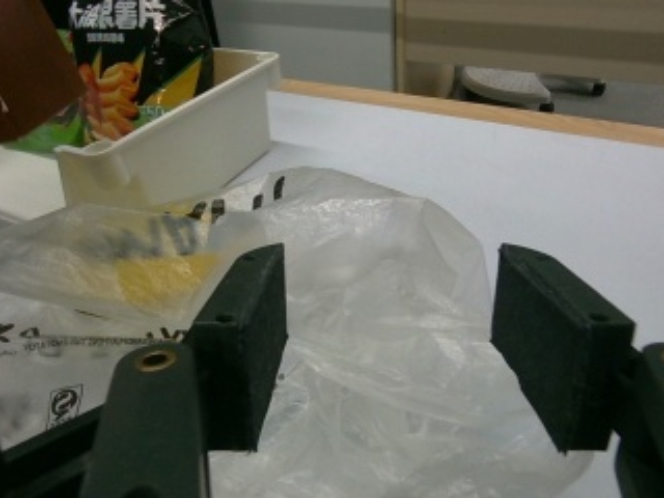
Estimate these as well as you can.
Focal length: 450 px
Which object has the greater depth, pixel <440, 111> or pixel <602, 472>?
Answer:
pixel <440, 111>
How far away does pixel <530, 92> sit from the point where this was shot in m?
Answer:
1.72m
Is pixel <179, 181> or pixel <403, 36> the nearer one?
Answer:
pixel <179, 181>
What distance is pixel <420, 61> from the camera at in m?
Answer:
1.49m
